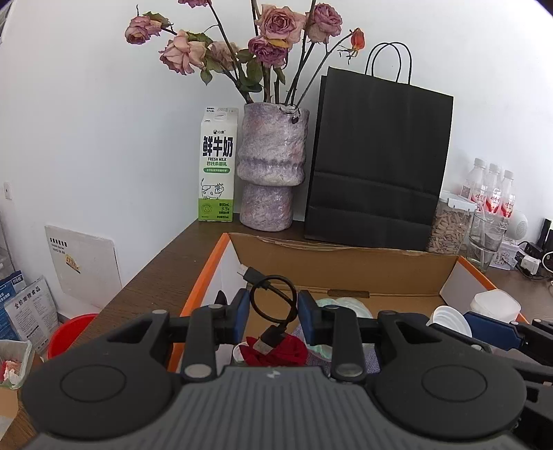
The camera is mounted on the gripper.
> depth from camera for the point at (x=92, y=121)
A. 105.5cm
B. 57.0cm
B
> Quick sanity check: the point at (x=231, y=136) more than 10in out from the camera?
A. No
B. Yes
B
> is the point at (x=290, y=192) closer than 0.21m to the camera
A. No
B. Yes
A
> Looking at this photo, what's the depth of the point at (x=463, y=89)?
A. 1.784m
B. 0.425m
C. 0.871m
B
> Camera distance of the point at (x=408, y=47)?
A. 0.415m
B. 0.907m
A
